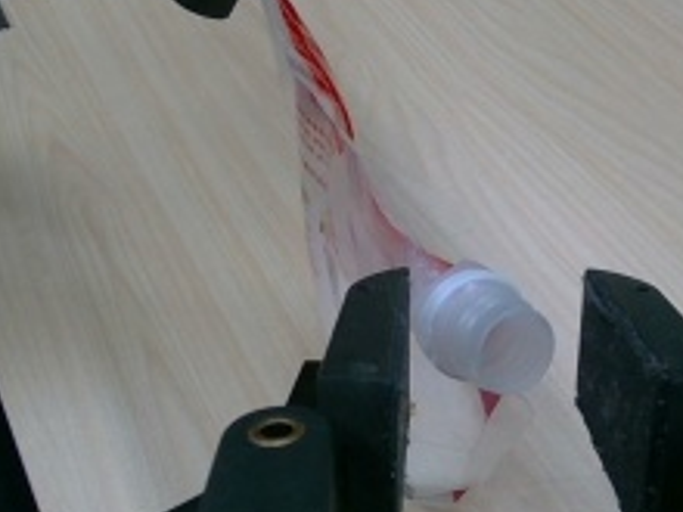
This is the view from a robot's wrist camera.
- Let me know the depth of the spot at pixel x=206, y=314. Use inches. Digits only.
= 13.8
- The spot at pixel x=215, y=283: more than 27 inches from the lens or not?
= No.
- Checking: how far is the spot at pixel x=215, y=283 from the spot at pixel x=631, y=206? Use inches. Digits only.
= 9.0
